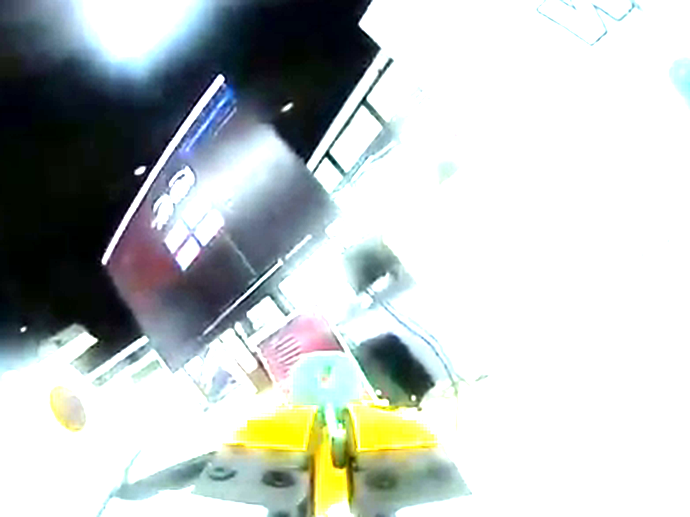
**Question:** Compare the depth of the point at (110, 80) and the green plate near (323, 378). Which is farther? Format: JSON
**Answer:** {"value": "point at (110, 80)"}

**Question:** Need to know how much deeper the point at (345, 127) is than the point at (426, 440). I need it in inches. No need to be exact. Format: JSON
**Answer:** {"value_in": 174}

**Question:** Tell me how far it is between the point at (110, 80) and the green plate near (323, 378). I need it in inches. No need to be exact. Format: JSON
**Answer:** {"value_in": 94}

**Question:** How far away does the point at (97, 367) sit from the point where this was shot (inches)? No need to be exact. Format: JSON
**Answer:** {"value_in": 162}

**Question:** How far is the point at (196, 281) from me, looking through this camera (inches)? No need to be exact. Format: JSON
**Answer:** {"value_in": 28}

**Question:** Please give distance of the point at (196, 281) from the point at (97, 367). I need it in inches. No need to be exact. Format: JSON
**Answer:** {"value_in": 189}

